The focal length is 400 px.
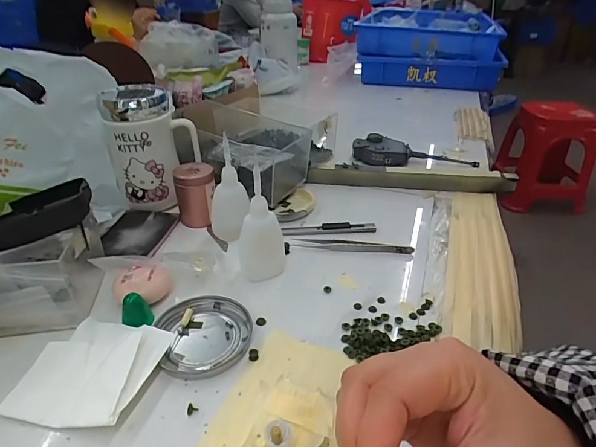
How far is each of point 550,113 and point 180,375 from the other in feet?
7.03

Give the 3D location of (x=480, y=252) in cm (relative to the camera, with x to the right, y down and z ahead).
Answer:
(19.1, 3.1, 41.5)

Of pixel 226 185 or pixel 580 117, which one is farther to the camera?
pixel 580 117

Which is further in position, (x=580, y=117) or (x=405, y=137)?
(x=580, y=117)

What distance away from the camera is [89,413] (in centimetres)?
25.5

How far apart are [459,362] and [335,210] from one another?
1.084 feet

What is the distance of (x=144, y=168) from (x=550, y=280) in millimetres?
1800

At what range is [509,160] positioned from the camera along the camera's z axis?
2.24 meters

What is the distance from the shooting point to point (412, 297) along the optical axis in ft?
1.19

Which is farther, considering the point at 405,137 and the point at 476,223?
the point at 405,137

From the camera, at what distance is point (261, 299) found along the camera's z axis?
0.36m

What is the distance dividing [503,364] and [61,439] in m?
0.27

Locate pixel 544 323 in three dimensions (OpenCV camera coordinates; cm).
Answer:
(102.4, 41.5, 164.6)

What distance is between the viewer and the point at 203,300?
1.140 ft

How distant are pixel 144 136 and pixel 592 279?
1.93 meters

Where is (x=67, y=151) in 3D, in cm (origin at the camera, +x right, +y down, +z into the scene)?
(-27.5, -8.6, 47.4)

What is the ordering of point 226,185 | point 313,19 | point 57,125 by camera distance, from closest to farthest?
point 226,185 → point 57,125 → point 313,19

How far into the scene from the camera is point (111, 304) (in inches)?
13.44

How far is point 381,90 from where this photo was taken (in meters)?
1.06

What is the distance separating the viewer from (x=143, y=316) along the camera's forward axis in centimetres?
33.2

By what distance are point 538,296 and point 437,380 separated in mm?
1812

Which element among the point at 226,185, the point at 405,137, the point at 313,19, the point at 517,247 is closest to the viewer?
the point at 226,185

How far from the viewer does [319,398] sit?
0.24m
